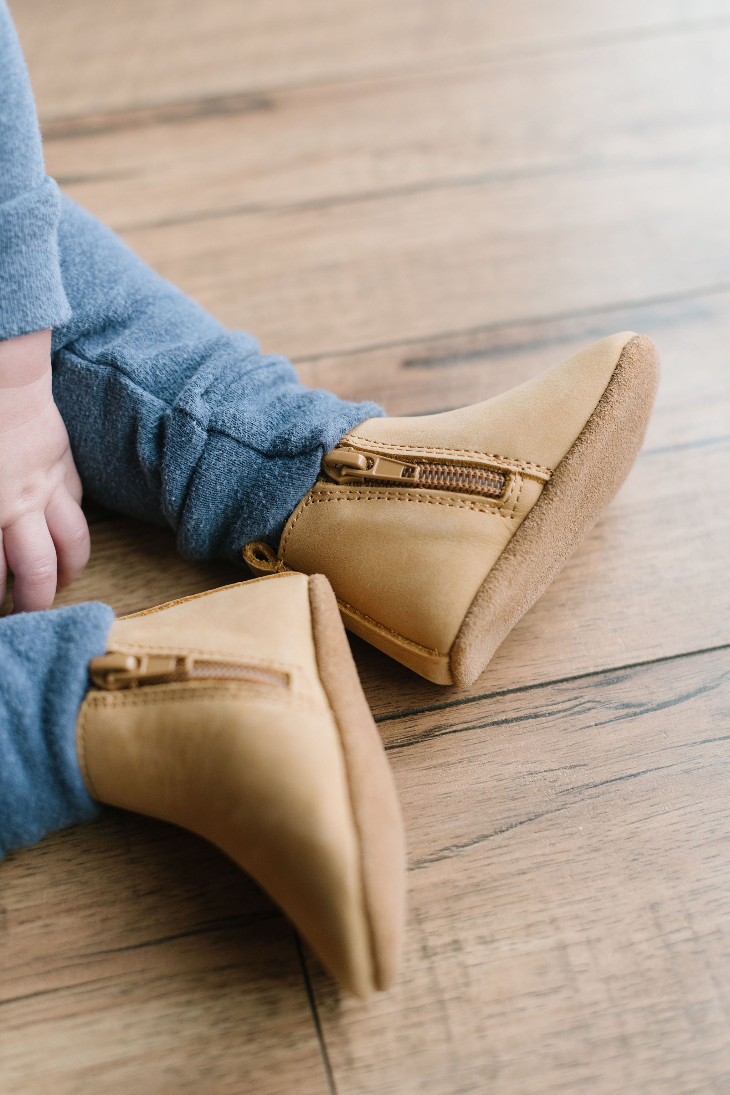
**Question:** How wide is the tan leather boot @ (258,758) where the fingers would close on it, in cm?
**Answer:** roughly 6.3 centimeters

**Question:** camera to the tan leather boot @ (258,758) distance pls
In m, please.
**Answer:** Roughly 0.290 meters from the viewpoint.

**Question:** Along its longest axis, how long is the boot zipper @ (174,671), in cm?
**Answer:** My estimate is 5.4 centimeters.

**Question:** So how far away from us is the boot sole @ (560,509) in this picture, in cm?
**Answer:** I'd estimate 32.9 centimeters.

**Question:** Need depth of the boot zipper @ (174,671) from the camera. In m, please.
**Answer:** I'd estimate 0.301 meters.

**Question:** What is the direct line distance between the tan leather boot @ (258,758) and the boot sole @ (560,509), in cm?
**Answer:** roughly 11.6 centimeters

